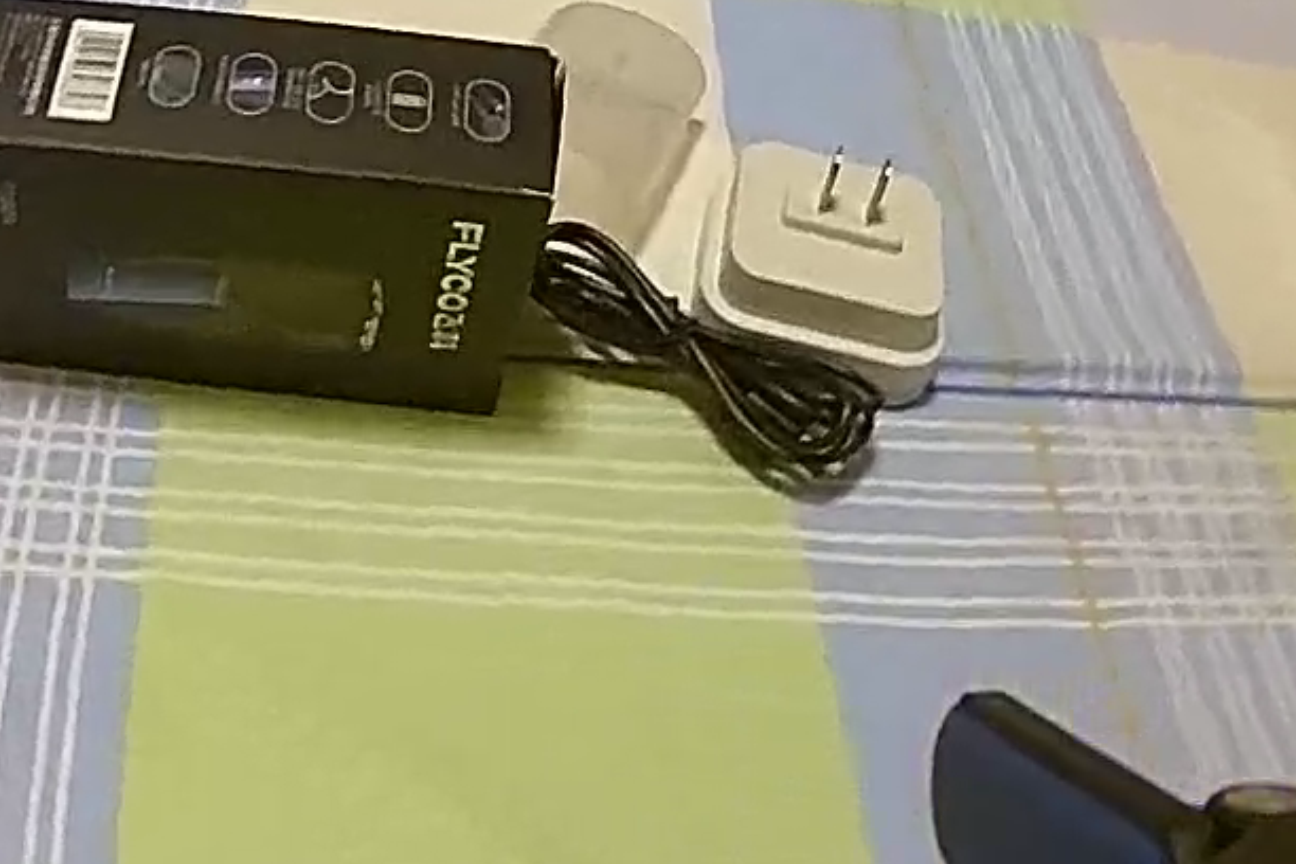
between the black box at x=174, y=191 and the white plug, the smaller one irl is the white plug.
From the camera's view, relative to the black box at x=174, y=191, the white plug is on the right.
